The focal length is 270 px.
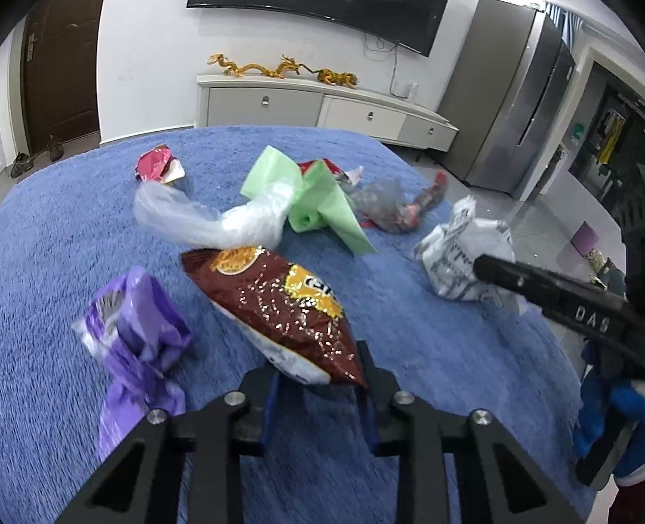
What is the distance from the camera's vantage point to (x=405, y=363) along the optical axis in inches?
5.57

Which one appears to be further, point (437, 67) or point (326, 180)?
point (437, 67)

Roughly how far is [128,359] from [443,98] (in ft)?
8.116

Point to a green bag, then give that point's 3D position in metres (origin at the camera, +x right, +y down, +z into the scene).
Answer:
(319, 196), at (-0.002, -0.043, 0.172)

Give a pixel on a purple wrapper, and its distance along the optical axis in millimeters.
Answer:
[130,333], 86 millimeters

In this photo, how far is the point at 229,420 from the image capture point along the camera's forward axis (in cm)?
6.4

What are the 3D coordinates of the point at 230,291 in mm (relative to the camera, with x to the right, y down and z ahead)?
(-38, 12, 106)

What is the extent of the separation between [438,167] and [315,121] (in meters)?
1.158

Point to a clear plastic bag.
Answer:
(211,221)

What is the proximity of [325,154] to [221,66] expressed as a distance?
47.30 inches

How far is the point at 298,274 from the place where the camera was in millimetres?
110

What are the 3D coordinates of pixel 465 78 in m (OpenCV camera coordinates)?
(1.135, -1.492, 1.508)

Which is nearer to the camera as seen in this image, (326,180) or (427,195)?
(326,180)

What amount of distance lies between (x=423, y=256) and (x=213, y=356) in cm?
15.2

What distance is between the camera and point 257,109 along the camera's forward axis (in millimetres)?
1121

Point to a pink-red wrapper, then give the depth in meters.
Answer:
(153, 167), 0.187 meters

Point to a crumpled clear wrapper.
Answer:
[392, 204]

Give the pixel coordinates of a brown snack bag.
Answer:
[280, 303]

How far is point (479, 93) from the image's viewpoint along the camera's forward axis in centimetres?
145.4

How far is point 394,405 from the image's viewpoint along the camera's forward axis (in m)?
0.072

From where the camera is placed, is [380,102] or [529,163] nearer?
[380,102]

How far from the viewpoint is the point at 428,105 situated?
1805mm

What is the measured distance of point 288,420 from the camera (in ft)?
0.349
